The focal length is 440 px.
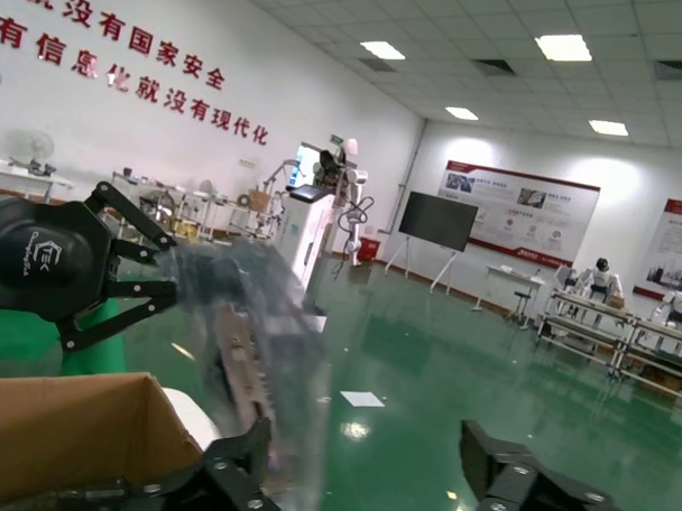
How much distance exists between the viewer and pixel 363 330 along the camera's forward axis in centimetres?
452.0

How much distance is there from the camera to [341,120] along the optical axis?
9263 mm

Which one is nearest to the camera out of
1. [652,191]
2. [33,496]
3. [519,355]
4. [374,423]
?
[33,496]

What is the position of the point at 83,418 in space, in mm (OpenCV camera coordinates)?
(-297, 189, 501)

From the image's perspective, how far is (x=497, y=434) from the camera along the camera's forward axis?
291.9 centimetres

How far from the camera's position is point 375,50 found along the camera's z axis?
24.856 ft

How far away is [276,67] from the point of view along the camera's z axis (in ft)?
26.387

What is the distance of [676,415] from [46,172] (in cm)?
731.5

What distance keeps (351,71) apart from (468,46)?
10.706 ft

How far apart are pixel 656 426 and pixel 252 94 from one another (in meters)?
7.508

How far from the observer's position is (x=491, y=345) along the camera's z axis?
565.5 centimetres

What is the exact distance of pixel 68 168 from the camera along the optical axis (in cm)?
632.8

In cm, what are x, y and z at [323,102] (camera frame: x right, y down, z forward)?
(-35.1, -307.9, 887.2)

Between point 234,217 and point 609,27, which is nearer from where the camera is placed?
point 609,27

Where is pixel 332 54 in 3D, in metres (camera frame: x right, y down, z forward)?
(-0.163, -3.884, 8.497)

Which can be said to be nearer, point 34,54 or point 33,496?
point 33,496

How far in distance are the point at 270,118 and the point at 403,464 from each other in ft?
23.681

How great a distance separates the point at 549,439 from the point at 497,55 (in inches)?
212.92

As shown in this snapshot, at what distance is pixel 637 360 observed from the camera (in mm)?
6153

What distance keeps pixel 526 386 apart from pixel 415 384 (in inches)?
62.88

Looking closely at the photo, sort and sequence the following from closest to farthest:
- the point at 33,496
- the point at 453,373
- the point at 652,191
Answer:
the point at 33,496, the point at 453,373, the point at 652,191

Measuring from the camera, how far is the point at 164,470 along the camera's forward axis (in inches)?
18.41

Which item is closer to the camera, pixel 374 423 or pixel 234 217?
pixel 374 423
